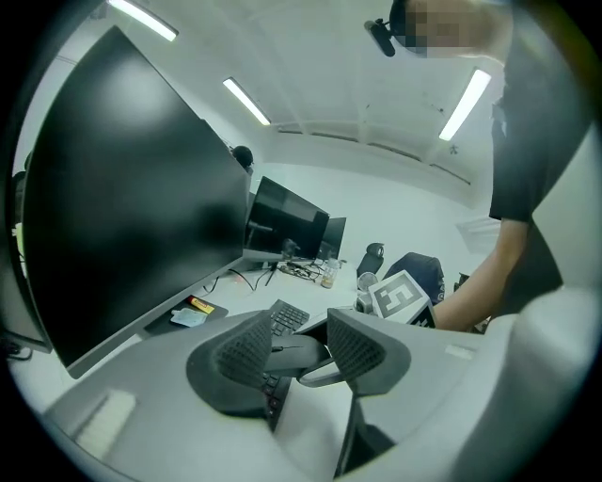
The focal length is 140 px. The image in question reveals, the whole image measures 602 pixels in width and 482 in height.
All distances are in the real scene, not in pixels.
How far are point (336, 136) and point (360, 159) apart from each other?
909 millimetres

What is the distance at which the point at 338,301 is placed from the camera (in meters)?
0.693

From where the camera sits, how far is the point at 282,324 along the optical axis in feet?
1.245

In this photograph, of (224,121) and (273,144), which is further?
(273,144)

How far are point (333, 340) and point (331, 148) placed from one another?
382.8 cm

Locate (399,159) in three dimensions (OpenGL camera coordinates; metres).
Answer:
(2.253, 1.852, -2.625)

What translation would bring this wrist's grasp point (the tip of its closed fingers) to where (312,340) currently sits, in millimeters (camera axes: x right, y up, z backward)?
(9, -97, -76)

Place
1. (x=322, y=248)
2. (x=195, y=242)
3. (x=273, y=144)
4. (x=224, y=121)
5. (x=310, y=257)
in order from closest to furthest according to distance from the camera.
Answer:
1. (x=195, y=242)
2. (x=310, y=257)
3. (x=322, y=248)
4. (x=224, y=121)
5. (x=273, y=144)

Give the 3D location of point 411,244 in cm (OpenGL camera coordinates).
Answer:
(225.5, -9.3, -247.8)

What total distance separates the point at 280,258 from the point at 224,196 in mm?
486

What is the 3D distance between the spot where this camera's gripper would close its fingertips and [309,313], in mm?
462

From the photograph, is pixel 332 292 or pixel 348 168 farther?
pixel 348 168

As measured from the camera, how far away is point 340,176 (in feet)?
9.687

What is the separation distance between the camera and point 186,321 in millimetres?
253

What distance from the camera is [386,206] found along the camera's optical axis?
2.657 meters

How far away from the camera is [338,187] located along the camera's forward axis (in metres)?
2.944

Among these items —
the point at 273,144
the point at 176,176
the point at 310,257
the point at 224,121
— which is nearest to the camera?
the point at 176,176

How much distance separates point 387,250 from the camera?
2.598 m

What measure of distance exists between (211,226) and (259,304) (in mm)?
328

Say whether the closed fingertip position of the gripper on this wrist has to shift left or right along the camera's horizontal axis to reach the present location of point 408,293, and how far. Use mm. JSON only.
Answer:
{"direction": "right", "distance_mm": 119}

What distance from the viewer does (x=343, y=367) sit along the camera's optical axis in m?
0.077

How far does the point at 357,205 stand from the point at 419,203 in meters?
1.379

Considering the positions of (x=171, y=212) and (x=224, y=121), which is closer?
(x=171, y=212)

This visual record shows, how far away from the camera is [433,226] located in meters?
2.376

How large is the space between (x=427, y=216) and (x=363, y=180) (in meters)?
1.604

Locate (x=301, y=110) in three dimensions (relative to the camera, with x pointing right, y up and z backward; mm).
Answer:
(0, 2841, -2471)

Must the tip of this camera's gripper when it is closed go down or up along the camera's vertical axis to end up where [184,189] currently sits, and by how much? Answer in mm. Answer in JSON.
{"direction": "up", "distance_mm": 136}
